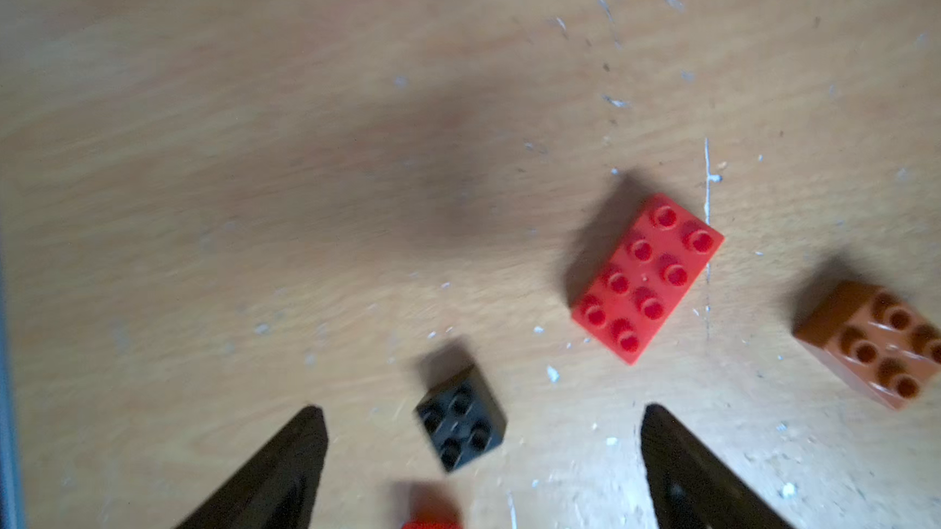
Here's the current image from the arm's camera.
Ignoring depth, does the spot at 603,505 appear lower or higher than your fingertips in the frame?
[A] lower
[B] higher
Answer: A
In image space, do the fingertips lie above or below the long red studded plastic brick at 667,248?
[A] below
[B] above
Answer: A
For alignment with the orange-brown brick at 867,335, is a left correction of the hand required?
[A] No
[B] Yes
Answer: A
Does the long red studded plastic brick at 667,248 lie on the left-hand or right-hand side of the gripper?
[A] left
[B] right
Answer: B
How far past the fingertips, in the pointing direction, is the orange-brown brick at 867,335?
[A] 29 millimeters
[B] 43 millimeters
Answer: B
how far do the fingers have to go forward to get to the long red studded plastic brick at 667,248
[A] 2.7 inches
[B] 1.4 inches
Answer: A
